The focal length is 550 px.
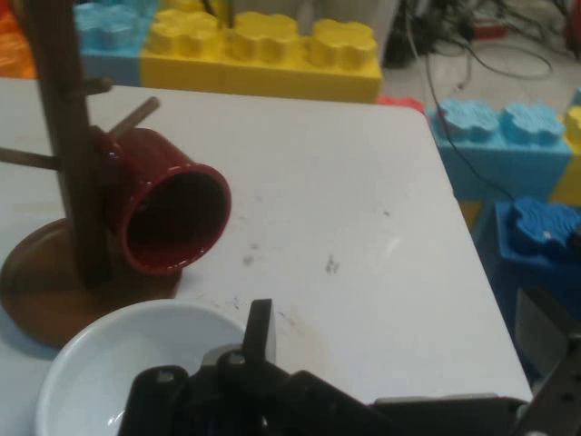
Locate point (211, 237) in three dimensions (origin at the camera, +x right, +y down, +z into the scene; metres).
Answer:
(-0.069, 0.018, 0.469)

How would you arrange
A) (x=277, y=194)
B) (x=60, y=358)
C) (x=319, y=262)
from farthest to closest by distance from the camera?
(x=277, y=194) > (x=319, y=262) > (x=60, y=358)

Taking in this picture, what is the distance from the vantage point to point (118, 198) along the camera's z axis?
40.7 cm

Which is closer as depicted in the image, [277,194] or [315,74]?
[277,194]

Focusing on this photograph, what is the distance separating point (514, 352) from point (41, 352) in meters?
0.39

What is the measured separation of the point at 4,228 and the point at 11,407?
0.19 m

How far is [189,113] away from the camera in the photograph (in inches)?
27.76

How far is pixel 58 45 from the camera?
327 millimetres

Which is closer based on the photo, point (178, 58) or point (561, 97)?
point (178, 58)

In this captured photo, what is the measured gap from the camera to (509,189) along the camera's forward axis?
119.4 cm

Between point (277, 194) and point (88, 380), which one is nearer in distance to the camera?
point (88, 380)

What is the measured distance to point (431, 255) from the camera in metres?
0.56

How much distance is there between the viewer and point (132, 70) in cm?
101.4

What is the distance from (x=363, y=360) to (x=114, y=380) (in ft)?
0.65

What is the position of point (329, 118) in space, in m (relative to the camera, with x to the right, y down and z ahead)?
(0.050, -0.131, 0.728)

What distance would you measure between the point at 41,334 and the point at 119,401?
9.3 centimetres

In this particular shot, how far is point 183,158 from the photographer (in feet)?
1.40

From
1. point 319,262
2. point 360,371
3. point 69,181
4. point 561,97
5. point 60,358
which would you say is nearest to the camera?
point 60,358

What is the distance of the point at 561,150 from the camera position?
1.14 metres

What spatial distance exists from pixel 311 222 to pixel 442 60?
169.6cm

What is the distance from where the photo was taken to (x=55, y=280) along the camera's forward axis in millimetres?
466

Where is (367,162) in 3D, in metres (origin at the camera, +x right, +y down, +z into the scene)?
(0.092, -0.067, 0.665)

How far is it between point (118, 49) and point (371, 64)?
0.47 meters
